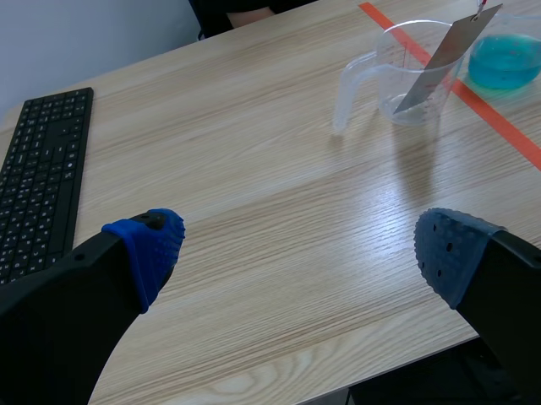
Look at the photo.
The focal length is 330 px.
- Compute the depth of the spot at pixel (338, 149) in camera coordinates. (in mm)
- 400 mm
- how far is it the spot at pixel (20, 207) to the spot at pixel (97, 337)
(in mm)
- 445 mm
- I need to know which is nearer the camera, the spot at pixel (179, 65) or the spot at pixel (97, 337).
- the spot at pixel (97, 337)
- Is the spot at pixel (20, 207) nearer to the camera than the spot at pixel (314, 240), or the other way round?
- the spot at pixel (314, 240)
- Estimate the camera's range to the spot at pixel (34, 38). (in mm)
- 606 mm
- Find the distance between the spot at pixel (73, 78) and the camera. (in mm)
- 684 mm
